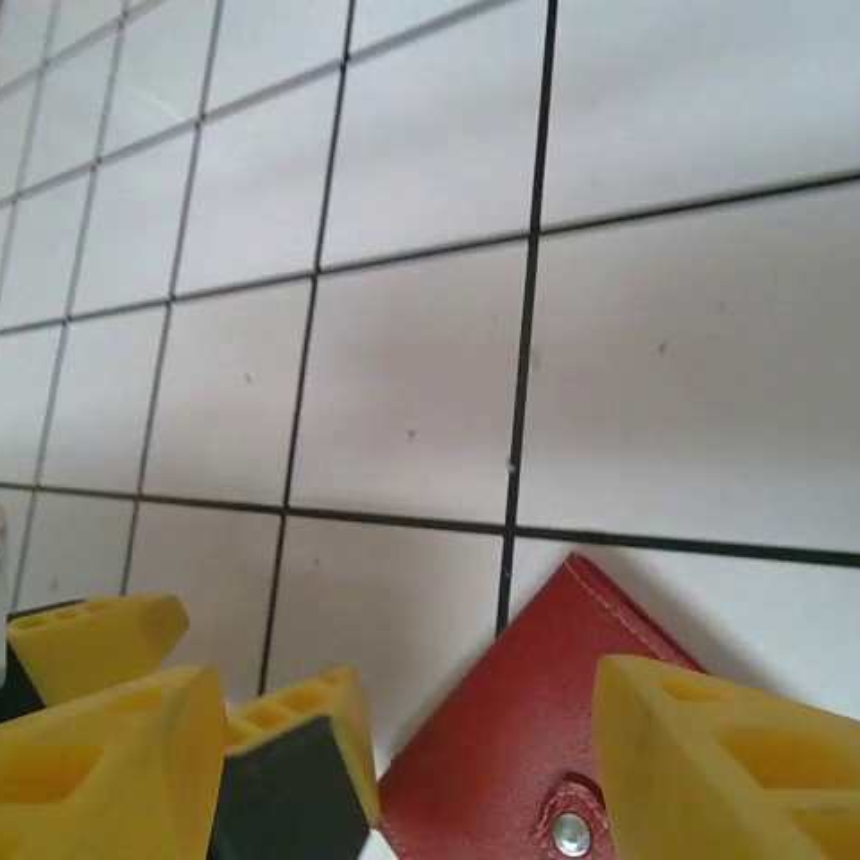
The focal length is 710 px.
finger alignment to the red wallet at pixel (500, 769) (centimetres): right 3.0 / down 10.5
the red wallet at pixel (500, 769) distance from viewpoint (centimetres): 20.4
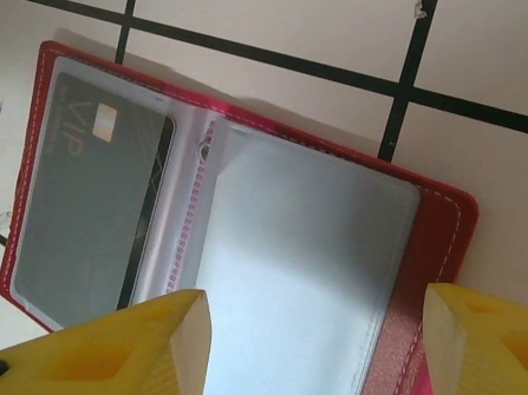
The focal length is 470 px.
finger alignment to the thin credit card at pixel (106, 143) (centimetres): left 6.6 / up 0.4
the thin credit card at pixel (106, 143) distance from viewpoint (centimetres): 15.1
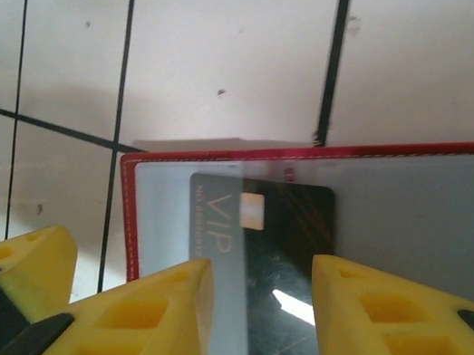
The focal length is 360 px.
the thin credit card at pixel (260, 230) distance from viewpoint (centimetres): 11.4
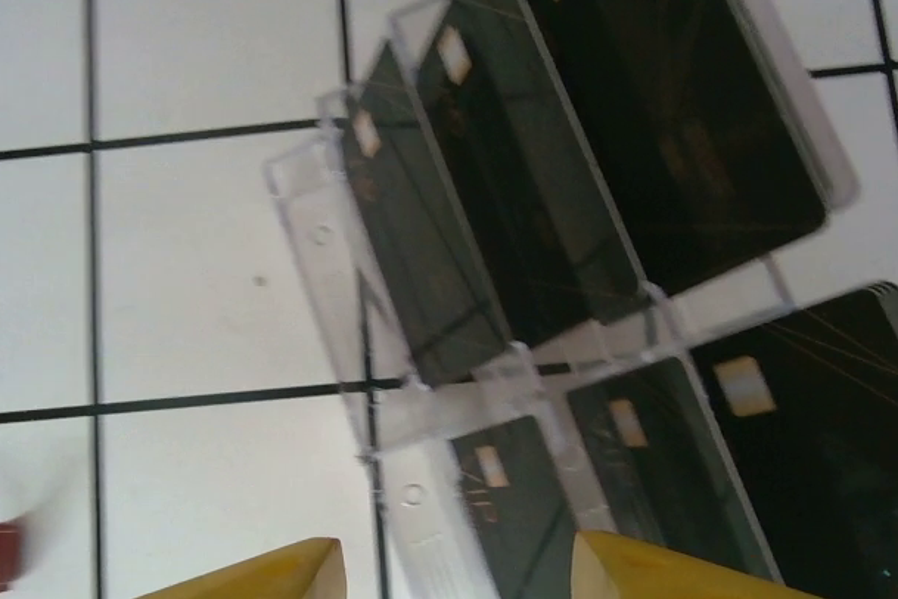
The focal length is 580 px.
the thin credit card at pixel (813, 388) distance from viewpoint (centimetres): 10.2
